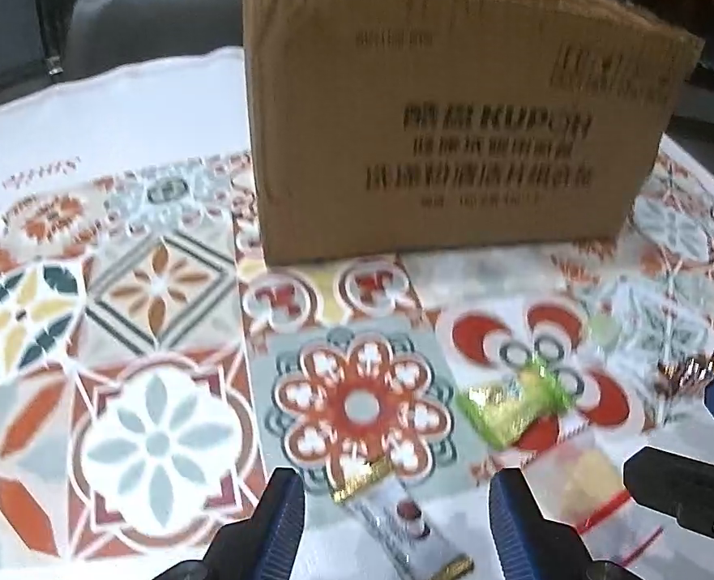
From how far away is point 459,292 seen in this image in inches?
10.58

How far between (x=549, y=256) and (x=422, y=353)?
11.9 centimetres

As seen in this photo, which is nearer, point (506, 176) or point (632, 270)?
point (506, 176)

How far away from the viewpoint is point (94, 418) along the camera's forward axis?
0.20 metres

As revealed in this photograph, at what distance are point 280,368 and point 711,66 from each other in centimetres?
338.4

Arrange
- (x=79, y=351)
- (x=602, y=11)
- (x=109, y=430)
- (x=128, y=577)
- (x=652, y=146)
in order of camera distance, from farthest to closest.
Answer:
(x=602, y=11), (x=652, y=146), (x=79, y=351), (x=109, y=430), (x=128, y=577)

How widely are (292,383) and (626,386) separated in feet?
0.55

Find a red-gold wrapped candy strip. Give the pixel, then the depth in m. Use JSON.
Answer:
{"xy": [694, 366], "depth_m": 0.218}

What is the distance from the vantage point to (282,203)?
0.797 ft

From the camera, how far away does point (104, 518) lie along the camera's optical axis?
6.69 inches

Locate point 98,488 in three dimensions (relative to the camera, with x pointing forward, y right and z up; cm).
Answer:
(18.0, -11.2, -8.0)

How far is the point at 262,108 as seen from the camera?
205 mm

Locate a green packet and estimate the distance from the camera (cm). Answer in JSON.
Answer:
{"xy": [515, 407], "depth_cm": 20.3}

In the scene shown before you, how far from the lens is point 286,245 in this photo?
26.3cm

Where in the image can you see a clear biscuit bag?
(596, 492)

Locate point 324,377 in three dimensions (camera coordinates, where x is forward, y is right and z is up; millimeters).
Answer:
(225, -15, -40)

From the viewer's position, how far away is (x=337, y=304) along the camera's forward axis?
0.26m

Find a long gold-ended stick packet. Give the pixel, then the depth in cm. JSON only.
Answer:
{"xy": [402, 532], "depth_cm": 16.3}

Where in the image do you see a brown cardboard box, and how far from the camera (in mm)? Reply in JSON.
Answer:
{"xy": [459, 111], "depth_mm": 222}

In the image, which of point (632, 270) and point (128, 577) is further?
point (632, 270)

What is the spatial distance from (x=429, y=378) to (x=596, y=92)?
0.17 metres

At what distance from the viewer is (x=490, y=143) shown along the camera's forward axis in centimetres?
23.8
